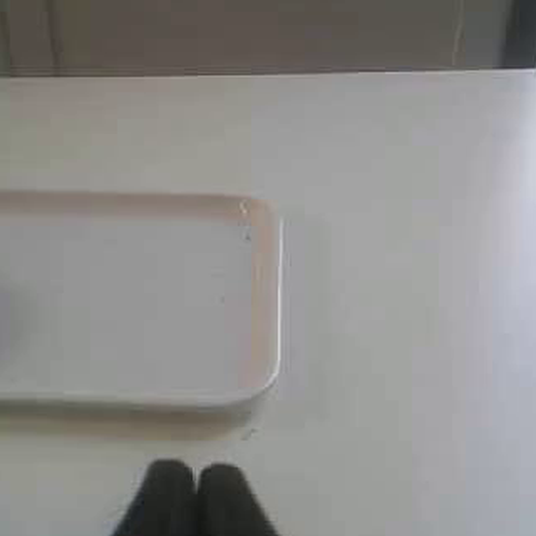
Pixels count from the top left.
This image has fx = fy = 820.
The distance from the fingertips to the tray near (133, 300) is 0.334 metres.
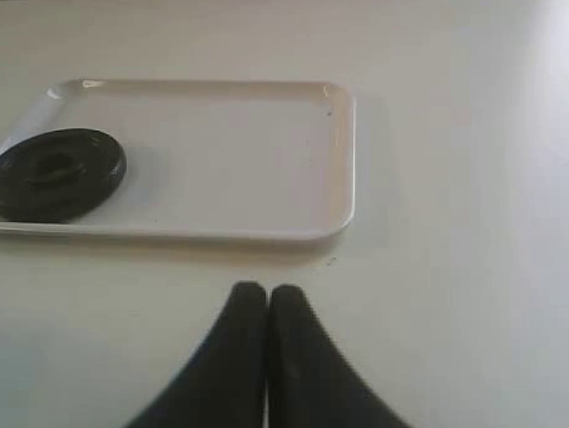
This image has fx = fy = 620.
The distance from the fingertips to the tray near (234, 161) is 0.334 metres.
